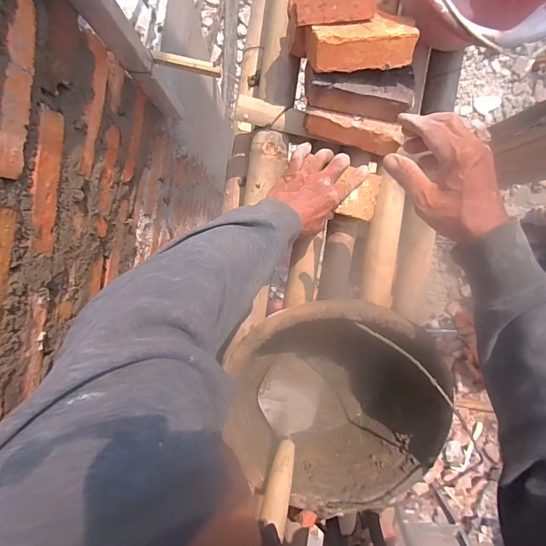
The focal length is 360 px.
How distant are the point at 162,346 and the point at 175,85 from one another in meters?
0.652

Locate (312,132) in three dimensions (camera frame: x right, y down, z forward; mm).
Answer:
(59, -207, 518)

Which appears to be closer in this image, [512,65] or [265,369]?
[265,369]

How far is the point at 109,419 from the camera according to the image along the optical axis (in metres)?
0.183

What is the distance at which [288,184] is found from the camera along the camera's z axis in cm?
49.8

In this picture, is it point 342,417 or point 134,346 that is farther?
point 342,417

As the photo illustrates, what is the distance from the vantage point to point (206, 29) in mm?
2046

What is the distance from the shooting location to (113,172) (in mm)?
503

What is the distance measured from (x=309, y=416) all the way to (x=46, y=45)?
524 millimetres

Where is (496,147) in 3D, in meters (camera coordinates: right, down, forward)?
(0.626, -0.350, 0.950)

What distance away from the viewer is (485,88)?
215.8 cm

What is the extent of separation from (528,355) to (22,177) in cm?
47.7

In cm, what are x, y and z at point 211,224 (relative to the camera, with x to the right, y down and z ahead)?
(-6.0, -4.9, 36.4)

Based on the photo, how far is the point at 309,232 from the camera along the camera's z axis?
493 millimetres

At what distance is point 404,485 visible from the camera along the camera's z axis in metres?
0.448

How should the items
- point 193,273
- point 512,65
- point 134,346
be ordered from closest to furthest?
1. point 134,346
2. point 193,273
3. point 512,65

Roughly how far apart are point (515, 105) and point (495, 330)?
2466 millimetres

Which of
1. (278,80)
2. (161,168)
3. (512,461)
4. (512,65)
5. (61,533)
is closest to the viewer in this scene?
(61,533)

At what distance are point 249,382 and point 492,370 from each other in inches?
12.12

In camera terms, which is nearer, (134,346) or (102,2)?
(134,346)

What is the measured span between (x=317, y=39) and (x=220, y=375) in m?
0.394

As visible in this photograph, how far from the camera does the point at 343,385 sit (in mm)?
570

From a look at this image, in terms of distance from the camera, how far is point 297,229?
1.514 ft
